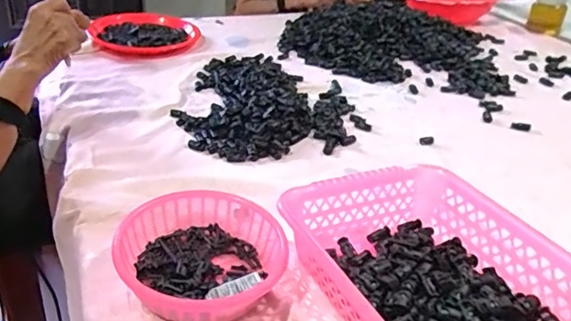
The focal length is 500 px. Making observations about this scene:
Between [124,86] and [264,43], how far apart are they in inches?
15.33

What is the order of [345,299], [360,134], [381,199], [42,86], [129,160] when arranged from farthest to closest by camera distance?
[42,86]
[360,134]
[129,160]
[381,199]
[345,299]

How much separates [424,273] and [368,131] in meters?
0.353

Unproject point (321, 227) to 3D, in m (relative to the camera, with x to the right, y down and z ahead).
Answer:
(0.036, 0.073, 0.568)

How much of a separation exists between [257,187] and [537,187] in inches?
14.97

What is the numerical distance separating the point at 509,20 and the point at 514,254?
115.5cm

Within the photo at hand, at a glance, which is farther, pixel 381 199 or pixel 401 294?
pixel 381 199

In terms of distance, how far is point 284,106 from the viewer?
831mm

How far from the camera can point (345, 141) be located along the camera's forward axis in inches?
31.70

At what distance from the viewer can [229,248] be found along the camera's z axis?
557 mm

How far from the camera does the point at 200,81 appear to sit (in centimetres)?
94.6

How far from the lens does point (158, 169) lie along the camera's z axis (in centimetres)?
68.7

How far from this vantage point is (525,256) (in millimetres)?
530

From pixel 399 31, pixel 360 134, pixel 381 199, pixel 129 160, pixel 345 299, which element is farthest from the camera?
pixel 399 31

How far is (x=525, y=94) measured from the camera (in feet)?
3.430

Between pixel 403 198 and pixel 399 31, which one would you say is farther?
pixel 399 31

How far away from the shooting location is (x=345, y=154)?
2.545ft

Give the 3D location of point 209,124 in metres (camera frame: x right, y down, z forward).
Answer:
(-0.124, -0.058, 0.793)

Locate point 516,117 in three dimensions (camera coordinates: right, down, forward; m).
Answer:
(0.385, -0.076, 0.940)

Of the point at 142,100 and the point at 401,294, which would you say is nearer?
the point at 401,294

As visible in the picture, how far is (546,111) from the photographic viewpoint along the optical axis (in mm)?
978

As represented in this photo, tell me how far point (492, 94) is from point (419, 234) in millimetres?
533

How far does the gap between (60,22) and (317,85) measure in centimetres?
49.9
